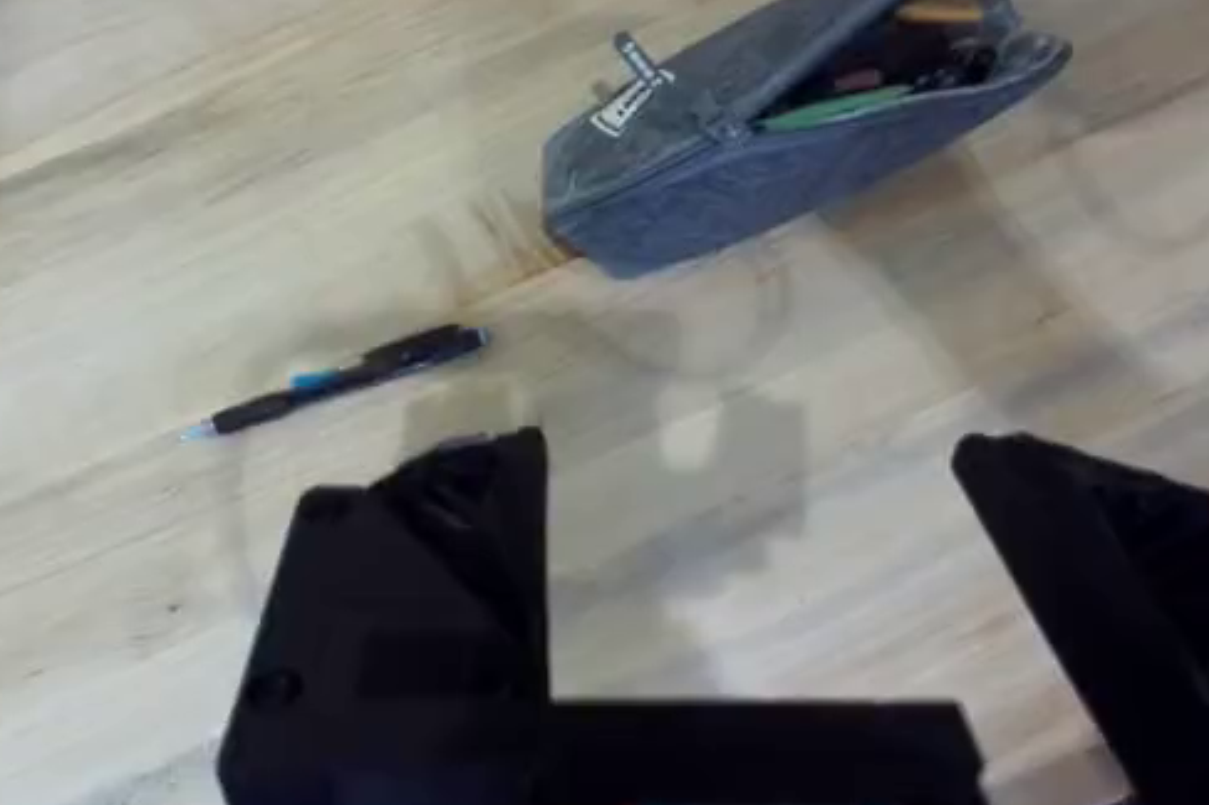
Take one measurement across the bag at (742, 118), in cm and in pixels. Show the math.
True span ≈ 23.3 cm
Edges: (544, 183), (1022, 27)
Apparent span = sqrt((1022 - 544)^2 + (183 - 27)^2) = 503 px
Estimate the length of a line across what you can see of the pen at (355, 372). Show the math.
True span ≈ 14.4 cm
Edges: (191, 427), (486, 330)
Apparent span = sqrt((486 - 191)^2 + (427 - 330)^2) = 311 px
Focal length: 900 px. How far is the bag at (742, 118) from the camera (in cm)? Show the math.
Depth = focal length * true span / apparent span = 900 * 23.3 / 503 = 41.7 cm
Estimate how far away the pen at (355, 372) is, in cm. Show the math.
Depth = focal length * true span / apparent span = 900 * 14.4 / 311 = 41.7 cm
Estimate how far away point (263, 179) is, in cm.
42.3
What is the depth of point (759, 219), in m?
0.39
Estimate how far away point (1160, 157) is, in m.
0.46
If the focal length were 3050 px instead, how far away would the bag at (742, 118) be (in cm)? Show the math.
Depth = focal length * true span / apparent span = 3050 * 23.3 / 503 = 141.3 cm
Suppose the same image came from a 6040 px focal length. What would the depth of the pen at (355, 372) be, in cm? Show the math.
Depth = focal length * true span / apparent span = 6040 * 14.4 / 311 = 279.7 cm
